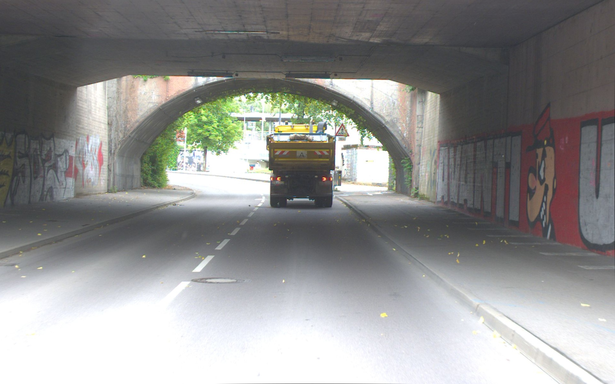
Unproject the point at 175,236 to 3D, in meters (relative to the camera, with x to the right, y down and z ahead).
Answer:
(-2.93, 1.09, 24.68)

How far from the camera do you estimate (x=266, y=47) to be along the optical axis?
2970 centimetres

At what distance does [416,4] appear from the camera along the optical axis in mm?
20485

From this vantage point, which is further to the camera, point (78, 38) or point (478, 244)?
point (78, 38)

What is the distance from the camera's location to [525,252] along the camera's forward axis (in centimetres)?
2049

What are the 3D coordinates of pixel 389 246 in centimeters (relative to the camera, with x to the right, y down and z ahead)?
(177, 123, 2318)

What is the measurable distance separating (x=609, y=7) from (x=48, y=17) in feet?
38.5

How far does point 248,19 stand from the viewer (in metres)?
23.4

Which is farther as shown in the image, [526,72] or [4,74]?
[4,74]

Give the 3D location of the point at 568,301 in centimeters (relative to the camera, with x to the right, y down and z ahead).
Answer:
(302, 130, 1264)

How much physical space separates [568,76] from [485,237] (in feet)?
13.7

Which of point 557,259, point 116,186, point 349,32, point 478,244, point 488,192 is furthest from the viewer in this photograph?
point 116,186

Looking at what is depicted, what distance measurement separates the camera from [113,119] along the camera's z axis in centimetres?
4974

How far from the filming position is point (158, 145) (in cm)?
5900

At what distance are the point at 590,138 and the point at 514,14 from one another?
113 inches

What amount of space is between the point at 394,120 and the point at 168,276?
3594cm

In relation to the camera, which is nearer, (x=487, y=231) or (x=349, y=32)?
(x=349, y=32)

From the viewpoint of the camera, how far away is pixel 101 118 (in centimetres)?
4662

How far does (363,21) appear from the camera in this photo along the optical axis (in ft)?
76.6

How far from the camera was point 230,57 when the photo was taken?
33.1 metres

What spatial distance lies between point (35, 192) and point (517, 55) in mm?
15671

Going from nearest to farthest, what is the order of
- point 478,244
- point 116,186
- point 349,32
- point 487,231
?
point 478,244 < point 349,32 < point 487,231 < point 116,186

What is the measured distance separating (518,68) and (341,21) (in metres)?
7.21
